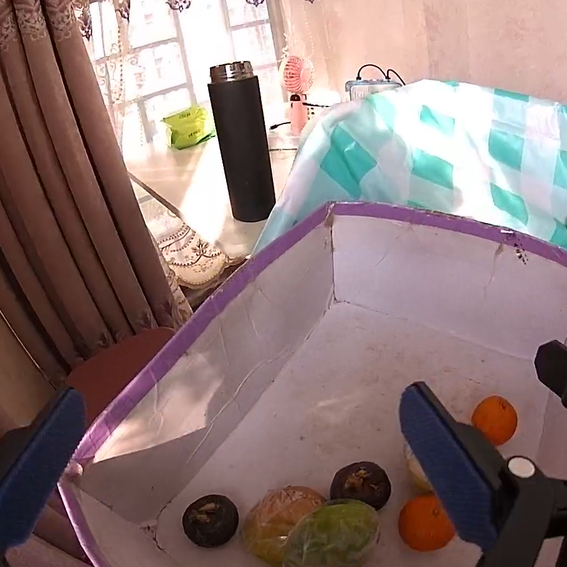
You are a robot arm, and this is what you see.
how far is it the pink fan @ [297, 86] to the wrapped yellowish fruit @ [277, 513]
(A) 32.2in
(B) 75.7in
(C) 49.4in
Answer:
(A)
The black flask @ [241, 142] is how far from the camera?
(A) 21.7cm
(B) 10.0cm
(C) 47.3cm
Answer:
(C)
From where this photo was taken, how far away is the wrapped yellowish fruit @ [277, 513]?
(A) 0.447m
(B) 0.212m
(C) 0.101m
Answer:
(B)
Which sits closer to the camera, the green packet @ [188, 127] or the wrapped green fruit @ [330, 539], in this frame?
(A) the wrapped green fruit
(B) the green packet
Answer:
(A)
